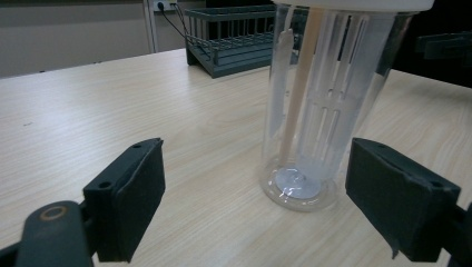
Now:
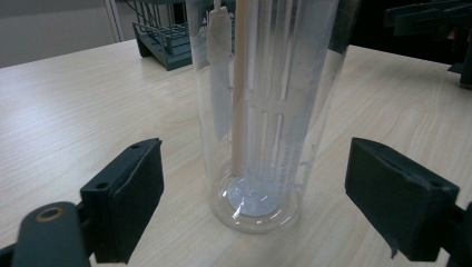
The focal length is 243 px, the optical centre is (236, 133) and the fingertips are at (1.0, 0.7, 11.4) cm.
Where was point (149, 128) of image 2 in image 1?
[201, 126]
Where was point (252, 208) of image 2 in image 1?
[297, 192]
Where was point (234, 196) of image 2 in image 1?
[281, 182]
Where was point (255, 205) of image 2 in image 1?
[299, 190]
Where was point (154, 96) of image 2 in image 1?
[201, 99]
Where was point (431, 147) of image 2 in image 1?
[456, 159]
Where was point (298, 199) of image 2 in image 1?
[336, 189]
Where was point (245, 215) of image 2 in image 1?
[291, 197]
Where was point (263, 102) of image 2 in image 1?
[325, 101]
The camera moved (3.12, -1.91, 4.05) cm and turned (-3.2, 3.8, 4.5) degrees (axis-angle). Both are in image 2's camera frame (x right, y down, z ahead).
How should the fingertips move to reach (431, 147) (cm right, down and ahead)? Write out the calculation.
Same point in image 1: (456, 159)
Lens distortion: small
Without the rotation = (456, 159) rotated by (3.2, -3.8, -4.5) degrees = (429, 129)
Shift in y = 129 - 147 = -18 px
Pixels from centre = 129 - 133 = -4 px
Depth = (focal length · move down - pixels from centre · move ahead) / shift = (243 · (-1.91) - (-4) · 4.05) / (-18) = (-464.13 - (-16.2)) / (-18) = -447.93 / (-18) = 24.9 cm
Right of the camera ≈ 20.3 cm
Down from the camera ≈ 1.4 cm
From the fingertips = (right, down, depth) - fingertips = (20.3, 1.4, 24.9) - (1.0, 0.7, 11.4) = (19.3, 0.7, 13.5) cm
Between the fingers? no
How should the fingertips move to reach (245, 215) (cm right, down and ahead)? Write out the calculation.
Same point in image 1: (291, 197)
Lens distortion: small
Without the rotation = (291, 197) rotated by (3.2, -3.8, -4.5) degrees = (278, 178)
Shift in y = 178 - 215 = -37 px
Pixels from centre = 178 - 133 = 45 px
Depth = (focal length · move down - pixels from centre · move ahead) / shift = (243 · (-1.91) - 45 · 4.05) / (-37) = (-464.13 - 182.25) / (-37) = -646.38 / (-37) = 17.5 cm
Right of the camera = (x - centre x) · depth / focal length = (245 - 236) · 17.5 / 243 = 0.6 cm
Down from the camera = (y - centre y) · depth / focal length = (215 - 133) · 17.5 / 243 = 5.9 cm
From the fingertips = (right, down, depth) - fingertips = (0.6, 5.9, 17.5) - (1.0, 0.7, 11.4) = (-0.4, 5.2, 6.1) cm
Between the fingers? no
